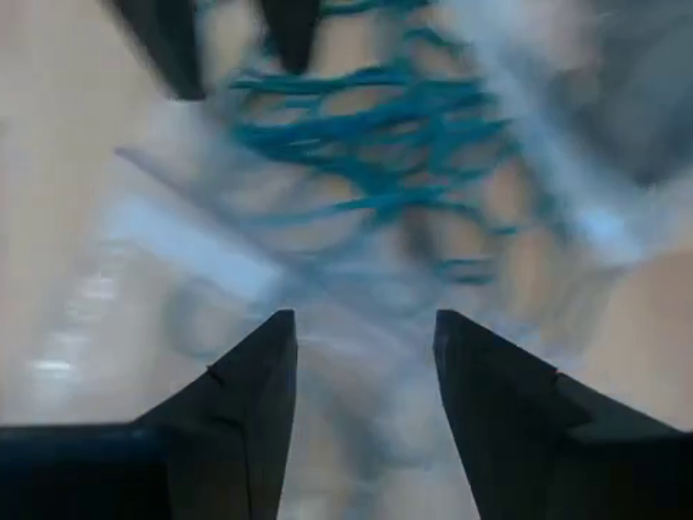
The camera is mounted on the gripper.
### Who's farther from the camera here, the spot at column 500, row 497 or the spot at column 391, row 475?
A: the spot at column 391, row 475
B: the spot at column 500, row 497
A

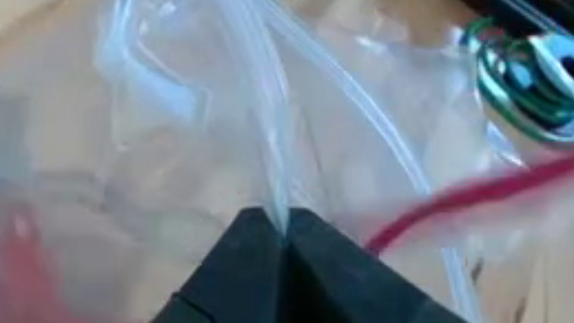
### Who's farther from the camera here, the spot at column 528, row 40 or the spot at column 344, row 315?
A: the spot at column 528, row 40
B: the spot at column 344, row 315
A

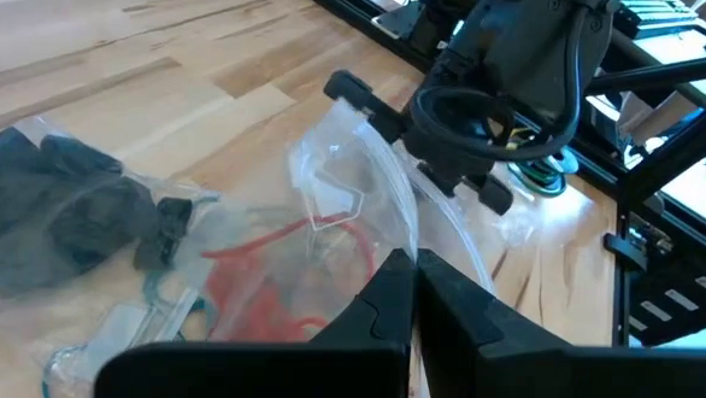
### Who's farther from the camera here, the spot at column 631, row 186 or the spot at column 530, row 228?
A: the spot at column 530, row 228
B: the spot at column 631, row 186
B

